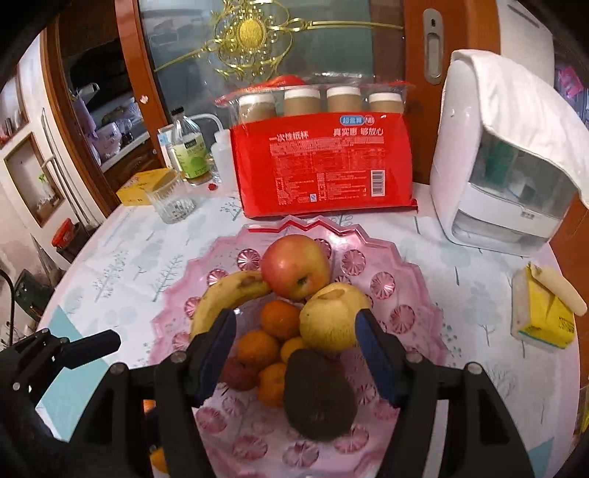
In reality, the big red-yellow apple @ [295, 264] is 2.6 in wide.
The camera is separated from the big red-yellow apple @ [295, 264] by 8.5 in.
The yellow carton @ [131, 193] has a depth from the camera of 18.5 in.
